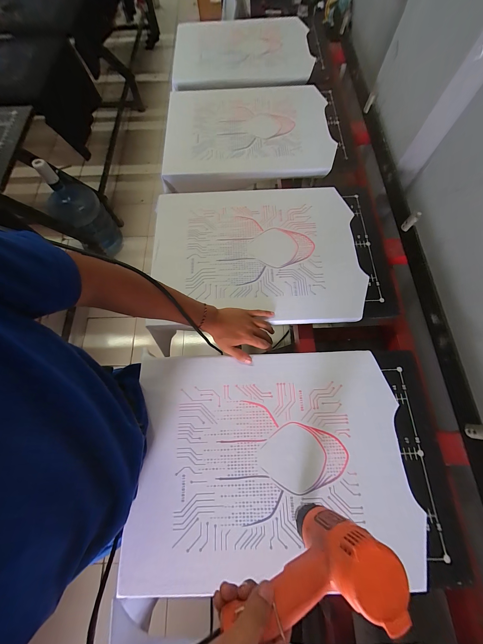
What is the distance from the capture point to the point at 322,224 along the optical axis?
2.120ft

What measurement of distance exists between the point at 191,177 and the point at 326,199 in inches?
16.66

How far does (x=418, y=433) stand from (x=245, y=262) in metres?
0.52

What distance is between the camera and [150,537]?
16.72 inches

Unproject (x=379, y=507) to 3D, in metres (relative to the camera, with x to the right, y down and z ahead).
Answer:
(0.252, 0.338, 0.436)

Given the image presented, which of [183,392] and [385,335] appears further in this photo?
[385,335]

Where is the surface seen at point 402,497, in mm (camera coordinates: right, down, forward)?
(294, 320, 437)

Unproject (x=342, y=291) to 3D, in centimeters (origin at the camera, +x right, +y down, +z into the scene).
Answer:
(24.1, -7.3, 57.3)

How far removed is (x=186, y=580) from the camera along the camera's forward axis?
405mm

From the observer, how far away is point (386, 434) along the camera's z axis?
1.561 feet

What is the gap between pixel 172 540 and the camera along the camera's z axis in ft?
1.39

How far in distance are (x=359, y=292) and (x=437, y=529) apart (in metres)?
0.47

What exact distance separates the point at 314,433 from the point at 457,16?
0.90 metres

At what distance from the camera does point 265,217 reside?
671 mm

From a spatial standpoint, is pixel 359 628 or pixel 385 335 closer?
pixel 359 628

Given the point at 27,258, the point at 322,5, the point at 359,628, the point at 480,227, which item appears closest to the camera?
the point at 27,258

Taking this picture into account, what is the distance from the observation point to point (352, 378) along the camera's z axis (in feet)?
1.66

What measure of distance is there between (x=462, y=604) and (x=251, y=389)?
1.759ft

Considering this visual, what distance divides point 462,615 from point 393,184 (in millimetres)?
962

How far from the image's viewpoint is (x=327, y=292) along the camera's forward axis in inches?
22.67

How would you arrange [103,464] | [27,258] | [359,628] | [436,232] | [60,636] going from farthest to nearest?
[436,232] > [359,628] > [60,636] > [103,464] > [27,258]

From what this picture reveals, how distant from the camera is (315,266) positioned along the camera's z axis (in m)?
0.61

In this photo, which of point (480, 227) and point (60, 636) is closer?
point (60, 636)
